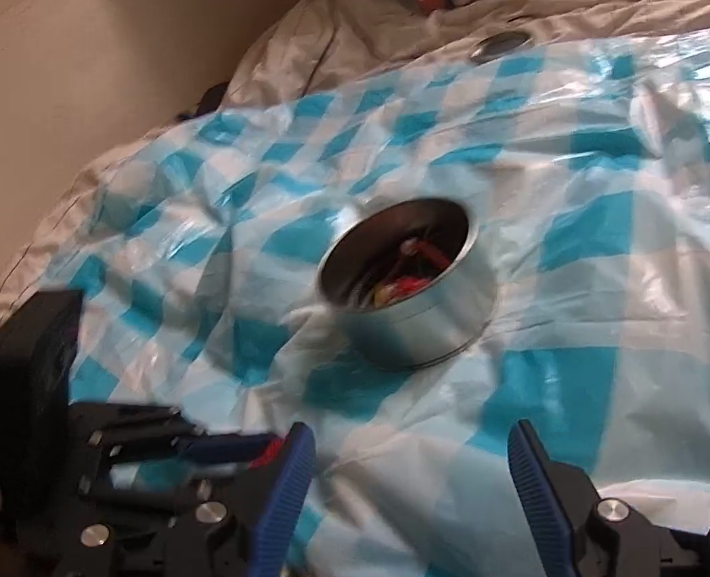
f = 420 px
Operator: Would you say the spot at (268, 283) sits under 0.47 m away from the camera? Yes or no?
Robot: yes
Operator: Would you say the spot at (380, 115) sits under 0.28 m away from the camera? Yes or no?
Robot: no
Operator: Would you say the spot at (240, 447) sits under 0.4 m away from the camera? Yes or no?
Robot: yes
Operator: Would you say the spot at (381, 68) sits under 1 m away from the camera? Yes or no?
Robot: yes
Operator: Would you say the spot at (654, 73) sits under 0.63 m away from the camera? Yes or no?
Robot: yes
